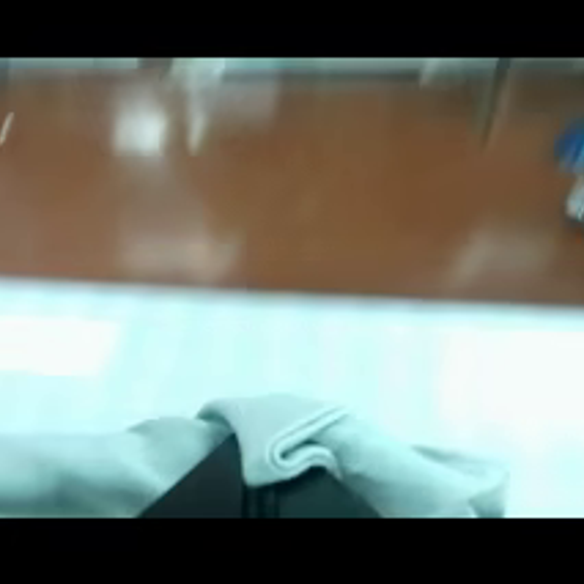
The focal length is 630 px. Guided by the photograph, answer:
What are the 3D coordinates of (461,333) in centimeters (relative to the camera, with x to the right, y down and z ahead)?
(22.7, 5.6, 85.8)

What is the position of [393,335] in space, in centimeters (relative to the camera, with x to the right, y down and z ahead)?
(13.7, 6.0, 85.9)

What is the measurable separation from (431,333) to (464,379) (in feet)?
0.273

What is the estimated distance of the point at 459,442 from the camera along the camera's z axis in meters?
0.742

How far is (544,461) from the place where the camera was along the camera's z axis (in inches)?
28.24

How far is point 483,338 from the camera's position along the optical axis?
85.1 centimetres

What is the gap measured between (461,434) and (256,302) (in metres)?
0.335

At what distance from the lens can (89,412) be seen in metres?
0.782

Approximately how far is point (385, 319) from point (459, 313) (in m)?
0.101

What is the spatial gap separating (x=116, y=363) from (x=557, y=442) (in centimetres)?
55.6

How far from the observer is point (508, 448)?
73.3 centimetres

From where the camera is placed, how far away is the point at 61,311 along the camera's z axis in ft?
2.970

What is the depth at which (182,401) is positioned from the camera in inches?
31.11

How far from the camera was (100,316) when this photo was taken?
897 mm

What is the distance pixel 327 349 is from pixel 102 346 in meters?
0.311

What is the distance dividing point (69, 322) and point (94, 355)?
0.257 feet

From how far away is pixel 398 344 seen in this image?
0.849m

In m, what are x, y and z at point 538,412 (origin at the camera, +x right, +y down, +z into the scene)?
(0.294, 0.145, 0.766)
